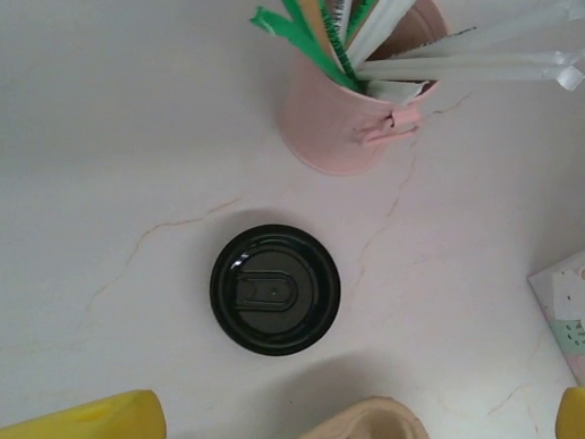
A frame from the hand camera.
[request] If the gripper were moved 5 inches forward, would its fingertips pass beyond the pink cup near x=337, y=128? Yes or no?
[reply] no
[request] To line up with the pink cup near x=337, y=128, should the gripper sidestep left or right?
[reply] left
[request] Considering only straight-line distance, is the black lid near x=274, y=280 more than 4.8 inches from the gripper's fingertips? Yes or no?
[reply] yes
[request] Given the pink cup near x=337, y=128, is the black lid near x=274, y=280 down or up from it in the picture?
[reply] down
